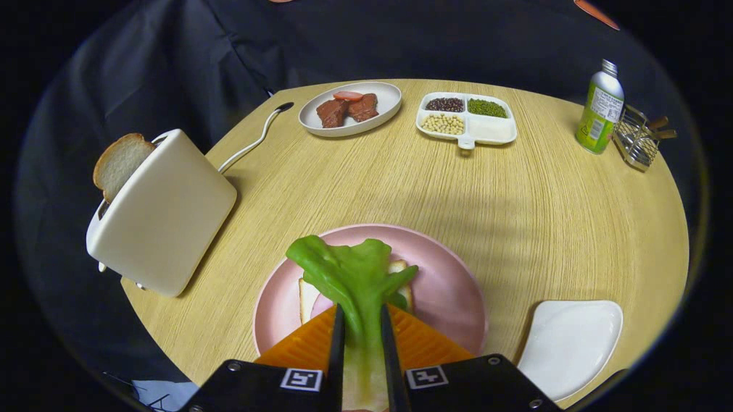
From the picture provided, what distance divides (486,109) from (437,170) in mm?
180

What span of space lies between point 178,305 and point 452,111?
0.569m

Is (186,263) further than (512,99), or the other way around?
(512,99)

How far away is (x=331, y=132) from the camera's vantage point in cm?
37.5

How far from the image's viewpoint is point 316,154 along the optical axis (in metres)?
0.382

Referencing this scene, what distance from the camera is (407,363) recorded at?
2.97 inches

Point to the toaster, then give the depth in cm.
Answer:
[169, 213], 21.9 cm

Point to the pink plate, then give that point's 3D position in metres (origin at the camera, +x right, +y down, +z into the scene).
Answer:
[448, 282], at (0.072, 0.076, 0.189)

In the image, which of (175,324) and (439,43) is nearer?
(175,324)

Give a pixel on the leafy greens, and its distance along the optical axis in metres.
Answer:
[354, 282], 0.149 metres

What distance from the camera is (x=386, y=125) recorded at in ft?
1.276

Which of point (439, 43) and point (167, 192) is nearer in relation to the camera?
point (167, 192)

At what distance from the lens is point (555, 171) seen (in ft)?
0.811

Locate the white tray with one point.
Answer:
(571, 344)

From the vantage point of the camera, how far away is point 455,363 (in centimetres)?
6.6

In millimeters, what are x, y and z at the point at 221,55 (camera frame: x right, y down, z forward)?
(-568, -698, 620)

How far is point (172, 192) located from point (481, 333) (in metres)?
0.363

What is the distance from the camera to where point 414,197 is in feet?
0.915

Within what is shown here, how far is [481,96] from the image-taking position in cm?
37.1

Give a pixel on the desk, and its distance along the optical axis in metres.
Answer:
(506,203), 0.242 metres

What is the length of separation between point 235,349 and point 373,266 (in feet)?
0.691

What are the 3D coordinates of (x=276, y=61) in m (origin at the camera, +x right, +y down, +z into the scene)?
(-0.366, -0.691, 0.761)

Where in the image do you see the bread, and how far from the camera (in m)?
[309, 298], 0.195 m
